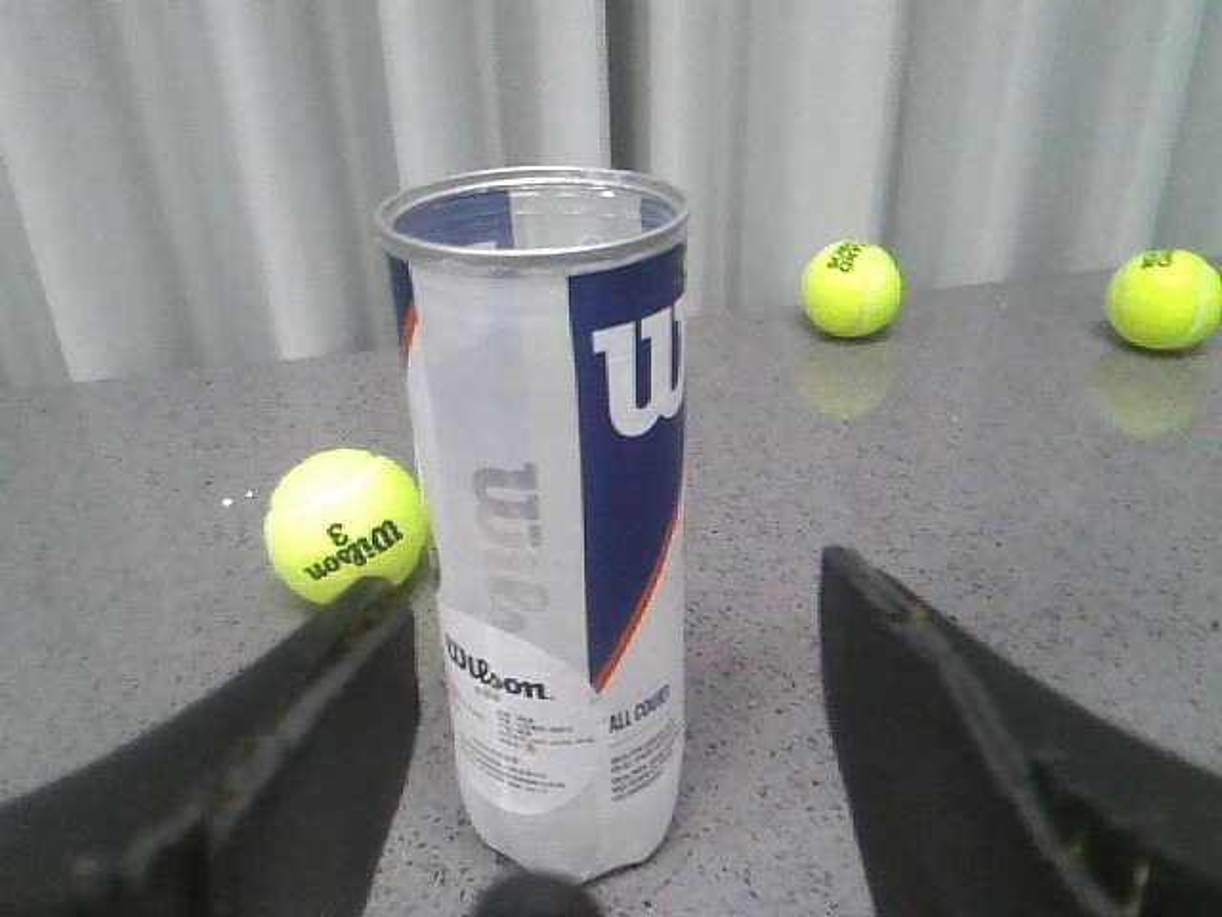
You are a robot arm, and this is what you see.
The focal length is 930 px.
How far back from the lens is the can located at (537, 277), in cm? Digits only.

19.9

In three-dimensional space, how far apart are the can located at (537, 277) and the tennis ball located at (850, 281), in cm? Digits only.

47.0

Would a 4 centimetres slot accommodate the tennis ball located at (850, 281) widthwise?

no

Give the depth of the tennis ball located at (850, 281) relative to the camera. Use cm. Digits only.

63.1

